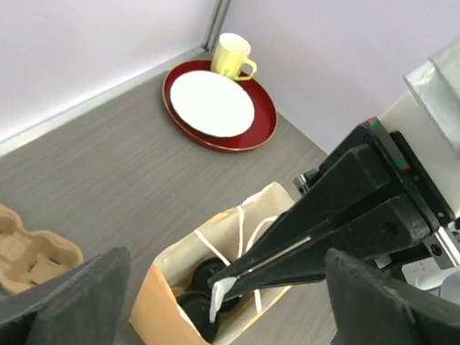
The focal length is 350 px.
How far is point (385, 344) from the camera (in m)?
0.091
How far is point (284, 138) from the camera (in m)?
0.940
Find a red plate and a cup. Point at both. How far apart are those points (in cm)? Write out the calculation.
Red plate: pixel (262, 130), depth ≈ 91.0 cm
Cup: pixel (234, 49), depth ≈ 88.0 cm
Offset across the image ≈ 20.9 cm
Depth offset = 91.0 - 88.0 = 3.0 cm
Total distance = √(offset across the image² + depth offset²) = √(20.9² + 3.0²) = 21.1 cm
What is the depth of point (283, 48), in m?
0.920
